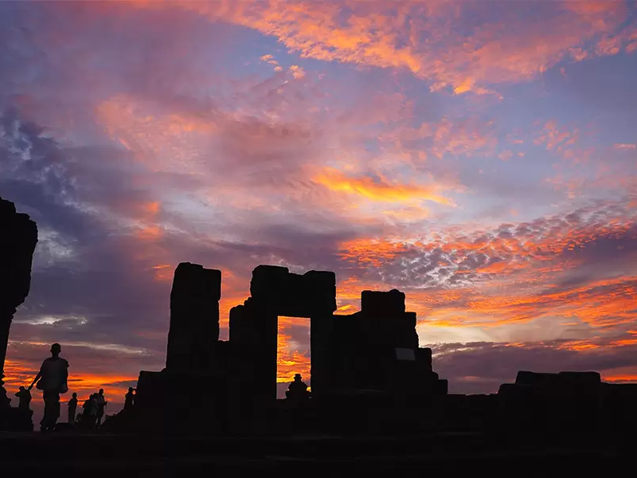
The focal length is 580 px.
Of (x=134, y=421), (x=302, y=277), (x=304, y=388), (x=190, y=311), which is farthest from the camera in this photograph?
(x=304, y=388)

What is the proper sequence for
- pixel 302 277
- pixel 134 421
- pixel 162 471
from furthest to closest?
pixel 302 277 → pixel 134 421 → pixel 162 471

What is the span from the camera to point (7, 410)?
23.9 metres

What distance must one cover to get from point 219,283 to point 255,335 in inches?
92.0

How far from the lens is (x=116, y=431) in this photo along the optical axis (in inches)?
485

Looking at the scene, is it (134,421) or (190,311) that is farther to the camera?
(190,311)

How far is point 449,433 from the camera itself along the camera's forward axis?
10.8 meters

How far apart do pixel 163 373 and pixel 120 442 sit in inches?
154

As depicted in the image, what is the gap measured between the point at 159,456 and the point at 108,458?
69cm

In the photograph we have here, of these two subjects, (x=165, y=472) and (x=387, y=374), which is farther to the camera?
(x=387, y=374)

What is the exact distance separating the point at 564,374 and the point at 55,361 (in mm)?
11436

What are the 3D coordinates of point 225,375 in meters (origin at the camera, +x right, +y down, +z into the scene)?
(-2.07, 3.05, 12.83)

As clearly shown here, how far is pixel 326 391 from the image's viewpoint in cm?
1276

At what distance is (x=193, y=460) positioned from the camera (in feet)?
24.8

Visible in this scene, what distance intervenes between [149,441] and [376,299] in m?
11.2

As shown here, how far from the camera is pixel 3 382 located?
29.0m

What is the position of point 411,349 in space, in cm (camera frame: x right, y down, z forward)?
(287, 342, 1794)

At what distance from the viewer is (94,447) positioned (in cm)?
783

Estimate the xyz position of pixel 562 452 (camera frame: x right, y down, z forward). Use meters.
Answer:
(4.16, 3.65, 9.94)

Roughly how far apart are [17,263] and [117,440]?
2468 centimetres

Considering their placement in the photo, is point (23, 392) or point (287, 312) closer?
point (287, 312)

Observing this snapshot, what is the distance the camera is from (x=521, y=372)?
16.1 metres

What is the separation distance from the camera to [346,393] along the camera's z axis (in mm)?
12468
